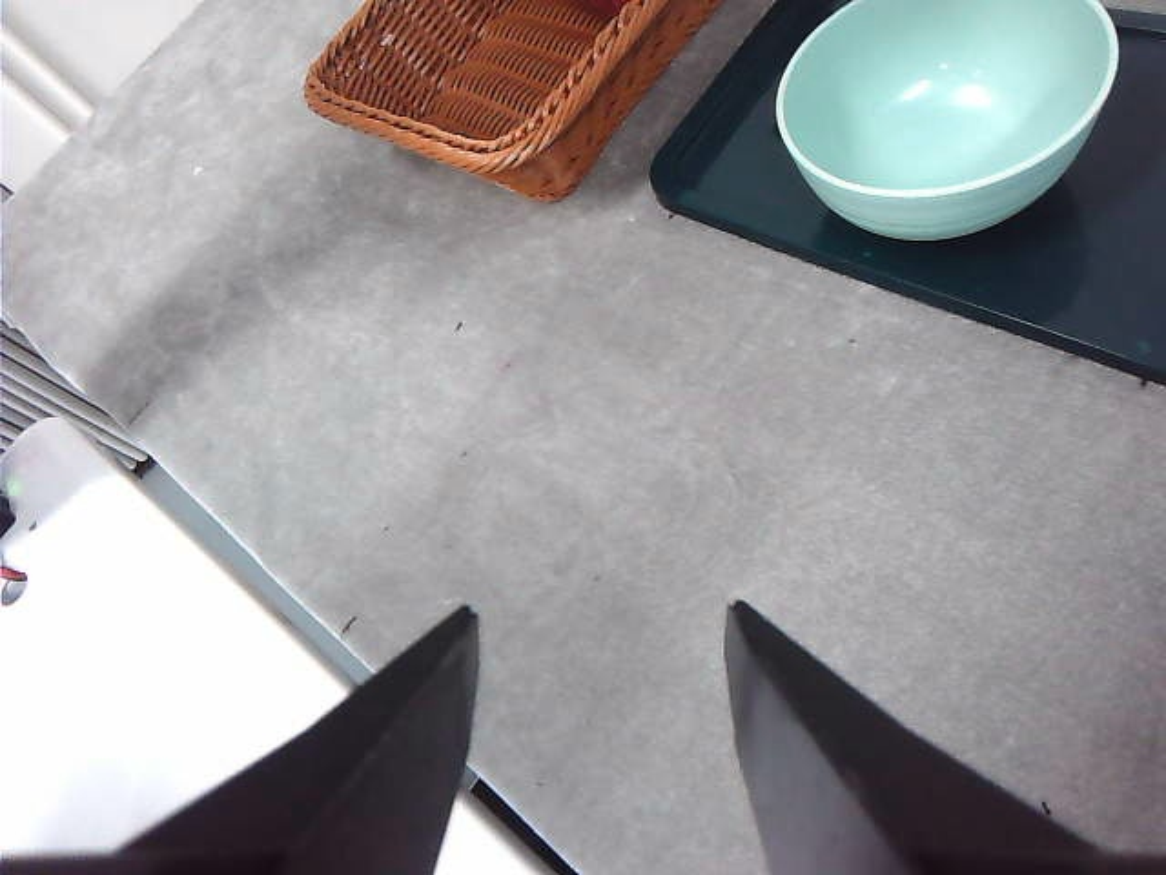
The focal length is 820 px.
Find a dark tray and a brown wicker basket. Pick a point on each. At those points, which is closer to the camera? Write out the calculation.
Dark tray: pixel (1070, 274), depth ≈ 31.6 cm
Brown wicker basket: pixel (512, 92), depth ≈ 48.8 cm
Depths: 31.6 < 48.8
Closer to the camera: dark tray
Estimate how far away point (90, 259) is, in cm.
59.0
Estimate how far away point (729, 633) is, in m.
0.116
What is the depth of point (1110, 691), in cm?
25.3
